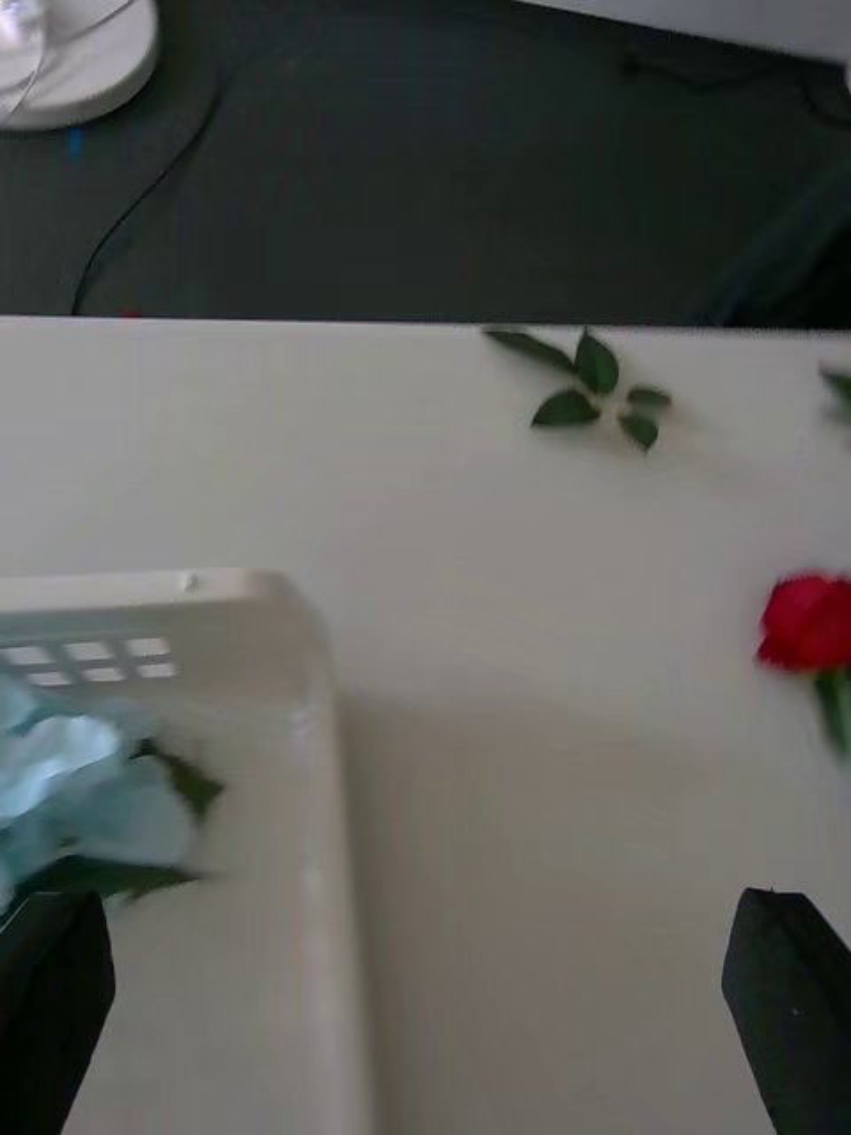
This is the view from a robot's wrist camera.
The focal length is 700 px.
(1) For an observer opposite the camera and looking at it, does the broad leaf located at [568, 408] appear to the left of the red rose located at [798, 621]?
Solution: no
(2) If something is placed just right of the red rose located at [798, 621] in the picture, is it on the side of the red rose located at [798, 621] that faces the broad leaf?
Solution: no
